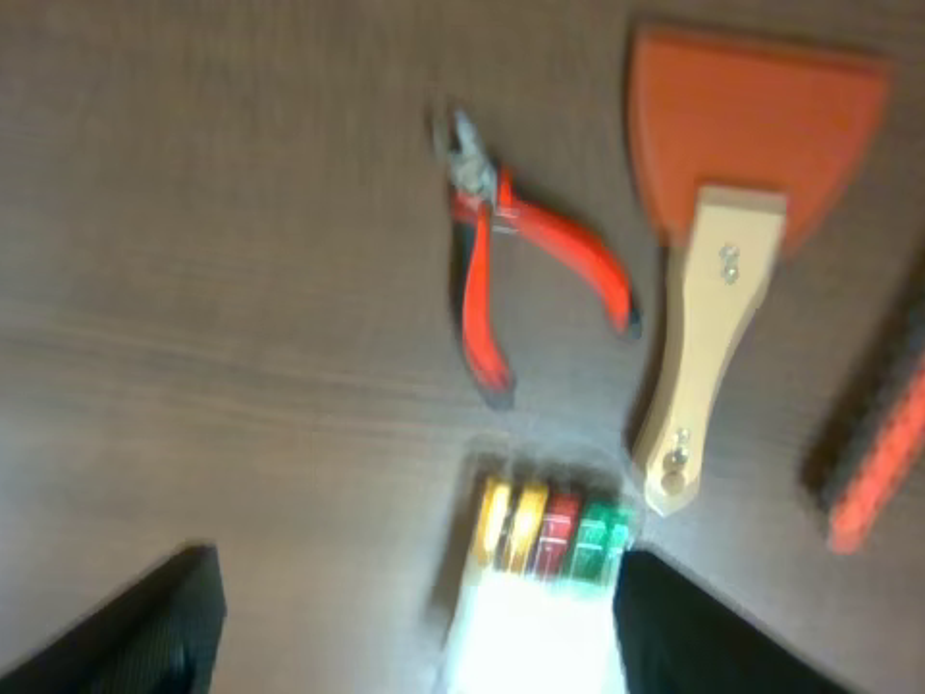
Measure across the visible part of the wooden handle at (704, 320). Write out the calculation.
Real size ~ 14.0 cm
Edge pixels: (648, 503), (745, 190)
Apparent size = sqrt((745 - 648)**2 + (503 - 190)**2) = 328 px
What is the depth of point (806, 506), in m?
0.29
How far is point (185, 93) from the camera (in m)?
0.23
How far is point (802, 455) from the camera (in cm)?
28.6
